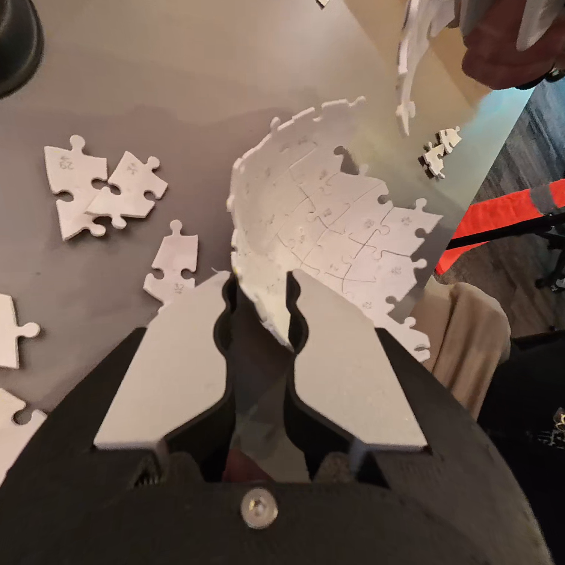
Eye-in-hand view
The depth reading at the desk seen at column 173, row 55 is 17.2 centimetres.
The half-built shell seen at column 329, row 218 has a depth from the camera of 17.7 centimetres.
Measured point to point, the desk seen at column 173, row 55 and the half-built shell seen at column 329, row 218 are 12.6 centimetres apart.
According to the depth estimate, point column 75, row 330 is 11.5 centimetres from the camera.
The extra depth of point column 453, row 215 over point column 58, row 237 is 19.1 centimetres.
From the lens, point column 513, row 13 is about 16.5 centimetres away.
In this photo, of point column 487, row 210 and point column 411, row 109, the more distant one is point column 487, row 210.
